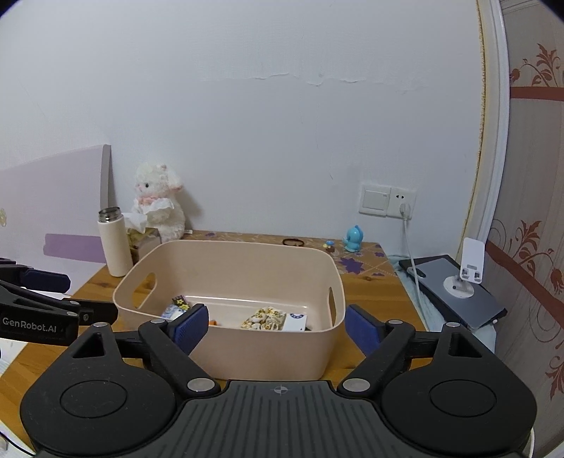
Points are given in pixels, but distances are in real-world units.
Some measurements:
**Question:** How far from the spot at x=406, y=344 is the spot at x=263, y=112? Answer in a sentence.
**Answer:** A string stretched from the spot at x=263, y=112 to the spot at x=406, y=344 would measure 675 mm.

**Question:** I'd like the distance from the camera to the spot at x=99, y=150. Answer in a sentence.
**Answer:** Along the camera's viewing axis, the spot at x=99, y=150 is 636 mm out.

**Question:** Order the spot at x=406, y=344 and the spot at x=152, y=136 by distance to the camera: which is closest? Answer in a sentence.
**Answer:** In the depth comparison of the spot at x=406, y=344 and the spot at x=152, y=136, the closer one is the spot at x=406, y=344.

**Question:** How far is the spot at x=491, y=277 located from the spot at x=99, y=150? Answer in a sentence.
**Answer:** The spot at x=491, y=277 and the spot at x=99, y=150 sit about 1288 mm from each other.

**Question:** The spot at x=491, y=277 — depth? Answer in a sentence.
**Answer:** Seen from the camera, the spot at x=491, y=277 lies at a depth of 634 mm.

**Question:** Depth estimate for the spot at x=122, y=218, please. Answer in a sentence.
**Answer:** The spot at x=122, y=218 appears at a camera distance of 495 mm.

